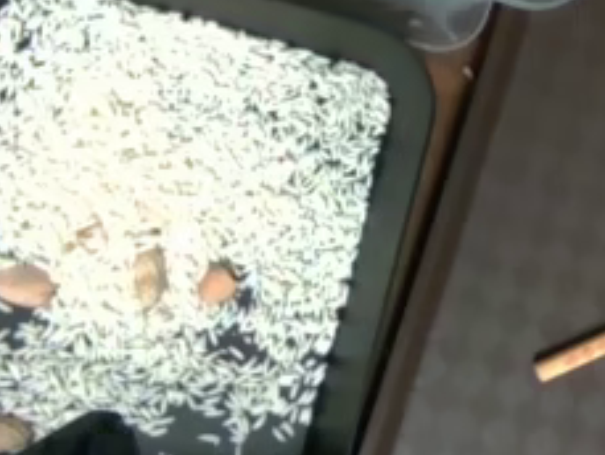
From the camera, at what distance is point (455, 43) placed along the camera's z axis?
309 millimetres

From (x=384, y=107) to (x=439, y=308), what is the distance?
0.077m

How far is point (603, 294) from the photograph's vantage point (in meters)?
0.322

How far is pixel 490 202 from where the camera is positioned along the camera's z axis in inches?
12.48

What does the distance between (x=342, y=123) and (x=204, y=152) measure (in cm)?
4.8

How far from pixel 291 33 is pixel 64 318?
12.2cm

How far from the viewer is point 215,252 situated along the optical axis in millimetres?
313

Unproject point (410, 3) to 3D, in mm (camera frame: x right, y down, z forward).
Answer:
(37, -77, 293)

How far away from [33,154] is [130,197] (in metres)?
0.034

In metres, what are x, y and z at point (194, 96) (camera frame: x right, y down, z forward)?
(-0.036, -0.045, 0.308)

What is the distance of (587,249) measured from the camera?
320mm

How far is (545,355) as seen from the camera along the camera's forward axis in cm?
32.3

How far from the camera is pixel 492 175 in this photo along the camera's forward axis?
31.6cm

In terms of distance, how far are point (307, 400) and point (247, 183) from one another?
0.080m

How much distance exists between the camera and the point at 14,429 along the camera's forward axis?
31.5 centimetres

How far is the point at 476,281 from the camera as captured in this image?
319 mm

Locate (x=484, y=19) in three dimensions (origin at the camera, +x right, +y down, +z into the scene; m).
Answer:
(0.067, -0.076, 0.306)

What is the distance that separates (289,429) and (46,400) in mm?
80
